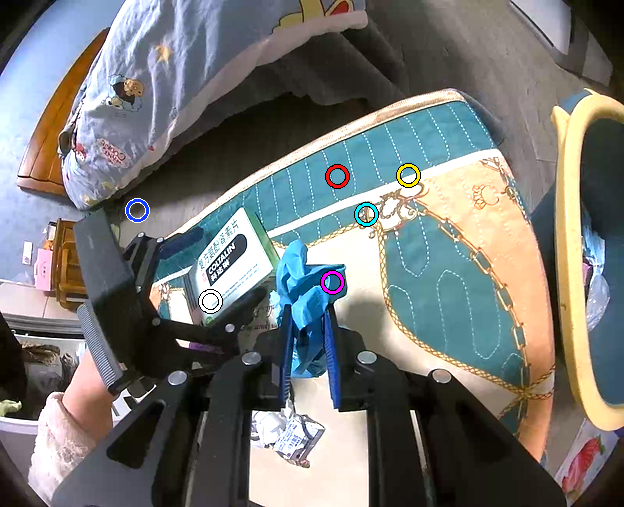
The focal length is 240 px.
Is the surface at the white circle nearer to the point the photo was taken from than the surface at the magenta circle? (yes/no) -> No
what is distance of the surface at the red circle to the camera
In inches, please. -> 7
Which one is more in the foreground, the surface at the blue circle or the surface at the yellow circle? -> surface at the yellow circle
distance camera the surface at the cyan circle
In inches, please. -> 7
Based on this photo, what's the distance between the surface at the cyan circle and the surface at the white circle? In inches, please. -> 7
